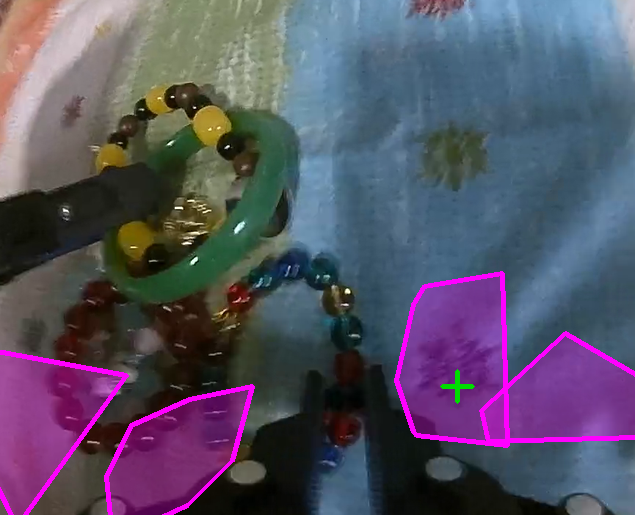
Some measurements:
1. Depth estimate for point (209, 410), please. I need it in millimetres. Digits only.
134
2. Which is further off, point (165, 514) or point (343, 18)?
point (343, 18)
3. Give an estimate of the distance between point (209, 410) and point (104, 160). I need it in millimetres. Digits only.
105
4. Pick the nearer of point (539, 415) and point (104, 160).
point (539, 415)
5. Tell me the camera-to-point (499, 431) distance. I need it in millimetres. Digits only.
98
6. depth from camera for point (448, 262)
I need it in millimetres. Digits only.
113
